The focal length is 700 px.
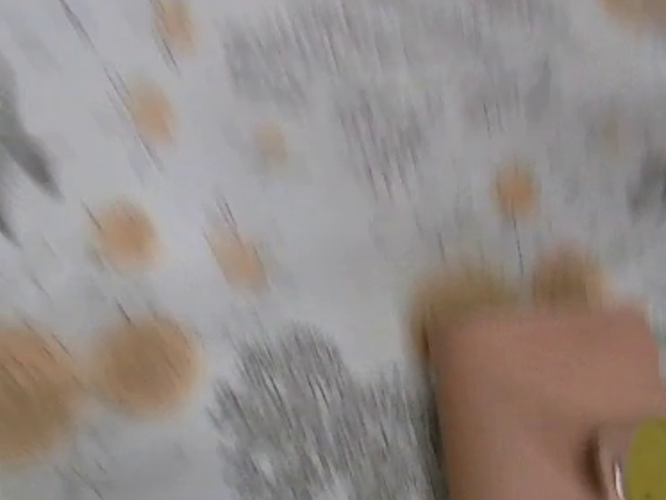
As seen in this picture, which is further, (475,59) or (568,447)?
(475,59)

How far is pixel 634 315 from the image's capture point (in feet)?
0.82

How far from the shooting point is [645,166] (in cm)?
27.6

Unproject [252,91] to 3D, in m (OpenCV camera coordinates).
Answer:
(-0.028, -0.055, 0.237)

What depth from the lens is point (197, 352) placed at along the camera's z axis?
8.31 inches

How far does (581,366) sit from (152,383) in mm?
132

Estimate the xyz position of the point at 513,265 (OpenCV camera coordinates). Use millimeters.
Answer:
(62, 5, 249)

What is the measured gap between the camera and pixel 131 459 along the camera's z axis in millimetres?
199

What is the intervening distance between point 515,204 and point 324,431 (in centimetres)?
10.6

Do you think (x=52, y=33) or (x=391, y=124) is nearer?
(x=52, y=33)

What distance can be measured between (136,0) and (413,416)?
6.58 inches

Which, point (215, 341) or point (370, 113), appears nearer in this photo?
point (215, 341)

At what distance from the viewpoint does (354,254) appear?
23.3cm

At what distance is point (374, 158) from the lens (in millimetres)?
244

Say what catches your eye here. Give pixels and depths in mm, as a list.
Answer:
- card holder [545,463]: 215 mm

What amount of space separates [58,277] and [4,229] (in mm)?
22

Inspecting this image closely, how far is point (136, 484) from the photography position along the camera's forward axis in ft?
0.65

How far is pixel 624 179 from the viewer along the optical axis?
272 millimetres
